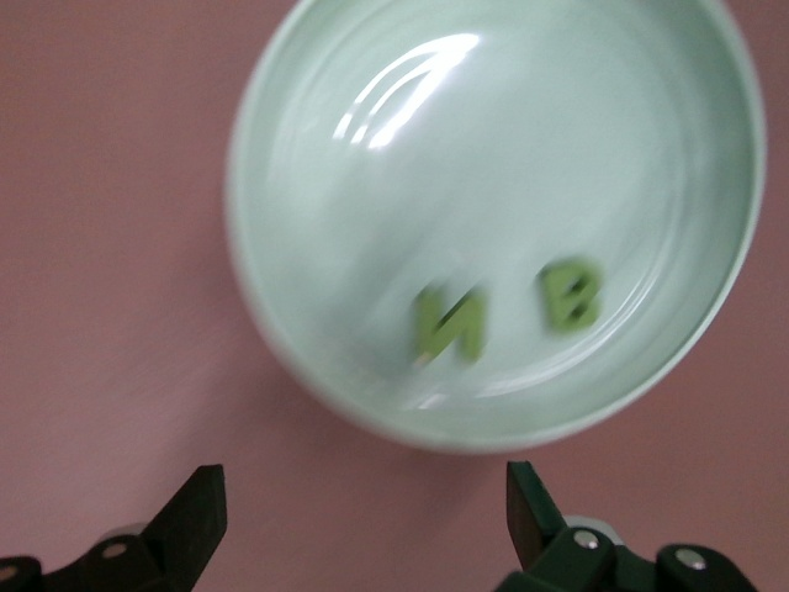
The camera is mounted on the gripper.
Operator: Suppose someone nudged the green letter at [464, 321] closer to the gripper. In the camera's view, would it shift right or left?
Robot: left
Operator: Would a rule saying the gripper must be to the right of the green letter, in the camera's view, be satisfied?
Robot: no
